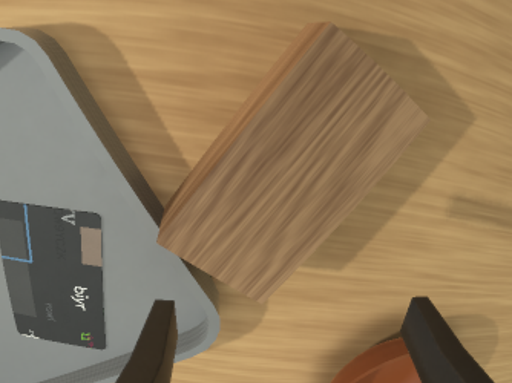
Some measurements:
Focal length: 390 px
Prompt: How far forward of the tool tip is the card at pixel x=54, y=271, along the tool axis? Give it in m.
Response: About 0.078 m along the axis.

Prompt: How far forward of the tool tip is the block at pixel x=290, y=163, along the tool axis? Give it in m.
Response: About 0.058 m along the axis.

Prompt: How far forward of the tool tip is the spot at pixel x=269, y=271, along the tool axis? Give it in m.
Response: About 0.057 m along the axis.

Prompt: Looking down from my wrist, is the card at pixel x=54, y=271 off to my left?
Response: yes

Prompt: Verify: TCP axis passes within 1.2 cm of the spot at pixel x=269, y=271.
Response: no

